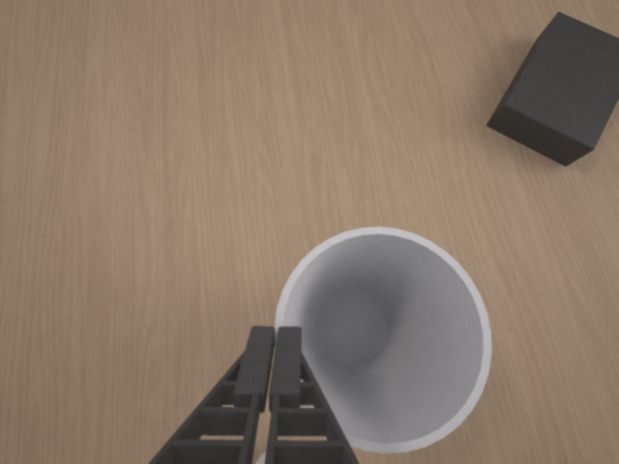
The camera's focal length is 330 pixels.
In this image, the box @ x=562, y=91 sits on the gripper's right.
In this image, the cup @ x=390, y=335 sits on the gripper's right.
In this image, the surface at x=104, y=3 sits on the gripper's left.
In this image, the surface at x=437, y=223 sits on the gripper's right.
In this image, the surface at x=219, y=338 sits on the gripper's left.
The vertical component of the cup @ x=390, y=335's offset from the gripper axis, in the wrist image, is 6.0 centimeters down.
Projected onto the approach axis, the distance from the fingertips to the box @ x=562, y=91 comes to 16.1 centimeters.
